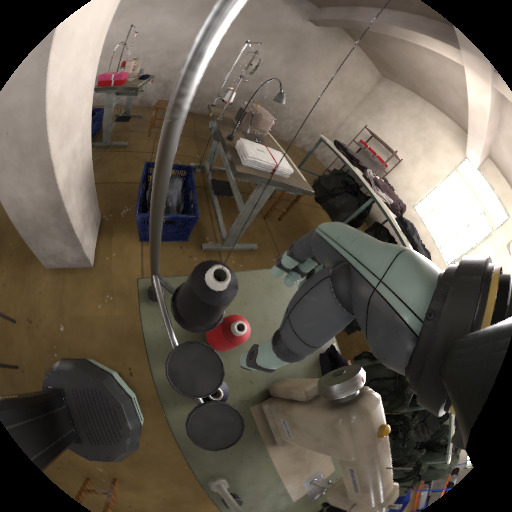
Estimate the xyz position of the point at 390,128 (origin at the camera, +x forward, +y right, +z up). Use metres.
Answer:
(2.735, 3.168, 3.003)

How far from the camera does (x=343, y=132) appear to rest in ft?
12.66

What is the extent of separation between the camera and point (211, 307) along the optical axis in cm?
19.4

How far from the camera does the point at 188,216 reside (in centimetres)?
108.7

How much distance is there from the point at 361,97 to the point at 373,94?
0.37 metres

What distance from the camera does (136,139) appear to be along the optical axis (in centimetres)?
166.4

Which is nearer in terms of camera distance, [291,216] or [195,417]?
[195,417]

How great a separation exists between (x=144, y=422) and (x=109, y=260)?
104.5 centimetres

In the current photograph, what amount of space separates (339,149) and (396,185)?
6.637 feet

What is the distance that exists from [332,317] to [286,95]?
182.96 inches

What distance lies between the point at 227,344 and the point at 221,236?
114.7cm

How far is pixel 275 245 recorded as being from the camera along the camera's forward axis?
1.79 metres

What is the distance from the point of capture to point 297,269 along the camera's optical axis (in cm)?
22.8

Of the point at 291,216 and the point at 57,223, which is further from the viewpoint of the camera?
the point at 291,216

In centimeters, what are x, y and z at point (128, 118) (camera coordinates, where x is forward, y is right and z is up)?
(159.8, -178.1, 192.1)

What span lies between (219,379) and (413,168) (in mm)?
4585

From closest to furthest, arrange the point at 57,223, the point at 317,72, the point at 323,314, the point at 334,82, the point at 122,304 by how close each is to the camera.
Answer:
1. the point at 323,314
2. the point at 57,223
3. the point at 122,304
4. the point at 317,72
5. the point at 334,82

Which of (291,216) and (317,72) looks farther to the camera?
(317,72)

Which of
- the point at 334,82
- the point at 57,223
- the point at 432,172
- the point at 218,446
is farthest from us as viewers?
the point at 334,82

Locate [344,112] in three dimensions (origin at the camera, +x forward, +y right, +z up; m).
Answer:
(3.500, 2.412, 3.910)

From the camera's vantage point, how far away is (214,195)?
1.57 m

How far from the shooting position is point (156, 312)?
13.70 inches

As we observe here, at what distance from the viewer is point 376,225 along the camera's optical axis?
2.18 meters
